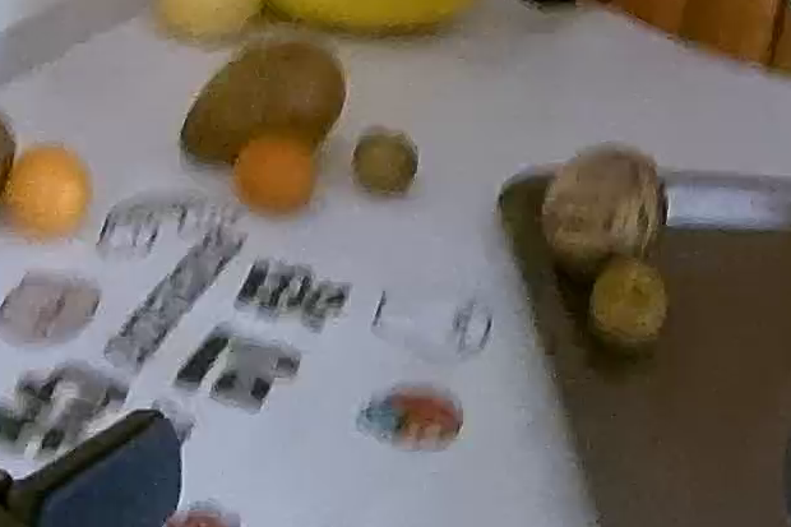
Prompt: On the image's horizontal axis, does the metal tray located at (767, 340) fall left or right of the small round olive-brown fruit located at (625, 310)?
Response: Right.

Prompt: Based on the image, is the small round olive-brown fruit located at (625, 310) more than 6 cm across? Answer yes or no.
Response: No.

